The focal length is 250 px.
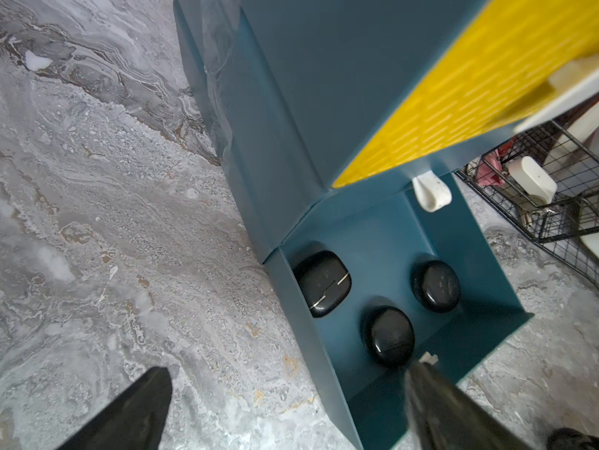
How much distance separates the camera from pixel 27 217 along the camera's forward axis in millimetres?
185

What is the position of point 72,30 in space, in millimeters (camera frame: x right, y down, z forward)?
(-220, -177, 239)

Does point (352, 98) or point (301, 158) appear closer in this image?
point (352, 98)

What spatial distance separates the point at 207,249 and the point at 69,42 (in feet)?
0.758

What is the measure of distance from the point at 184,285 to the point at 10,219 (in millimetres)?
136

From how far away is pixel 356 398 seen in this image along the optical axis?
0.216 metres

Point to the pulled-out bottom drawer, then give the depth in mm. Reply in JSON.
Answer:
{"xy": [383, 241], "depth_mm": 273}

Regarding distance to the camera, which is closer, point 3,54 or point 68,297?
point 68,297

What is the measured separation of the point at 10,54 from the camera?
21.6cm

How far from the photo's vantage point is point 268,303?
220mm

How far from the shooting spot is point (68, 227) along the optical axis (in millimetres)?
192

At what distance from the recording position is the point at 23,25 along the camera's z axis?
0.742 ft

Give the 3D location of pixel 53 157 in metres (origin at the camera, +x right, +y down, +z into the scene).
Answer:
(-0.206, -0.053, 0.203)

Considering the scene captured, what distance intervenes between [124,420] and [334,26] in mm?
108

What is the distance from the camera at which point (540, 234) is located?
0.335 metres

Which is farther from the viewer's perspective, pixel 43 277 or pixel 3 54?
pixel 3 54

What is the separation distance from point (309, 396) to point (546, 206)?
0.325m

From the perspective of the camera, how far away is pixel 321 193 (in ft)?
0.306
